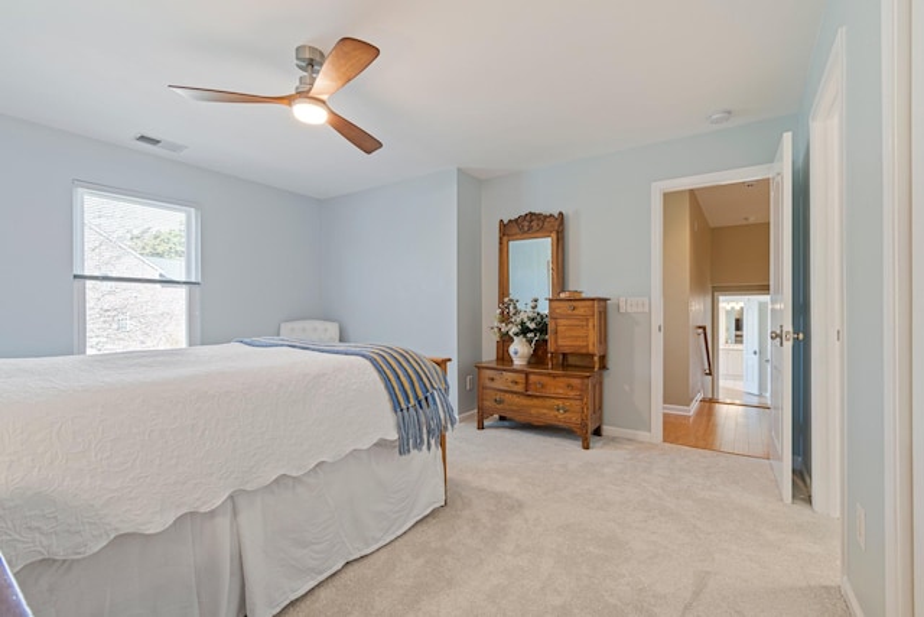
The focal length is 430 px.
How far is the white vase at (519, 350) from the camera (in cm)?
380.6
